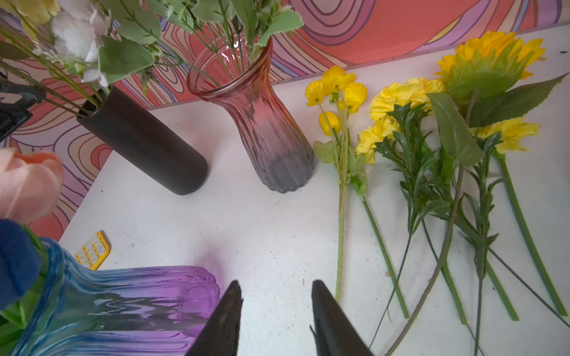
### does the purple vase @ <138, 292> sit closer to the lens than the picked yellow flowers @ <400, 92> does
Yes

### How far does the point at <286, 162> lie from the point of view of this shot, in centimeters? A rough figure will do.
About 30 centimeters from the camera.

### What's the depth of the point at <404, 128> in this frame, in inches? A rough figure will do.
About 11 inches from the camera.

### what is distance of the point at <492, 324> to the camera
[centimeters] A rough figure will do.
It's about 20 centimeters away.

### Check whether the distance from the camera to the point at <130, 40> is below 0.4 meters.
Yes

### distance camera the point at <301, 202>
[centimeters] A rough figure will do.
The depth is 34 centimeters.

